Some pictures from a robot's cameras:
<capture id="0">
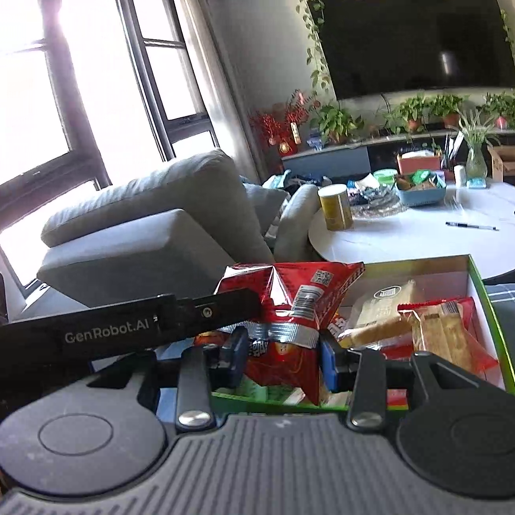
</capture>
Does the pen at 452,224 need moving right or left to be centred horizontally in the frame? left
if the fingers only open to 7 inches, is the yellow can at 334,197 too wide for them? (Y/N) N
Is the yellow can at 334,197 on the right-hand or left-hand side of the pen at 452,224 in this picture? left
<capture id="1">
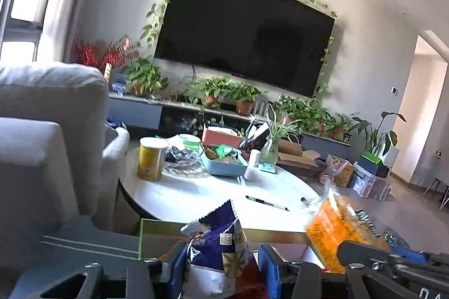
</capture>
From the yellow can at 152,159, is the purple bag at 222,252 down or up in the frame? down
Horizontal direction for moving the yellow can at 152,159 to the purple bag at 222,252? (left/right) right
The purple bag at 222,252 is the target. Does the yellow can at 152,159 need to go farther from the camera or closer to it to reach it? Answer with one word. closer
